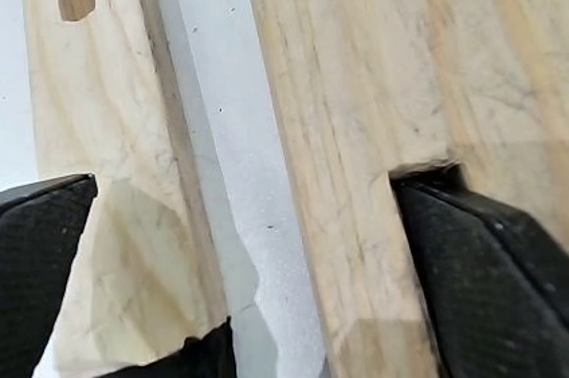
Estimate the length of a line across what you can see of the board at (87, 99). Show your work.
Real span ≈ 4.1 cm
Edge pixels: (32, 105), (176, 91)
Apparent span = √((176 − 32)² + (105 − 91)²) = 145 px
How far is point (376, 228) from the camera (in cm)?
8.5
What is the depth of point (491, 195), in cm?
8.4
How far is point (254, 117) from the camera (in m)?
0.13
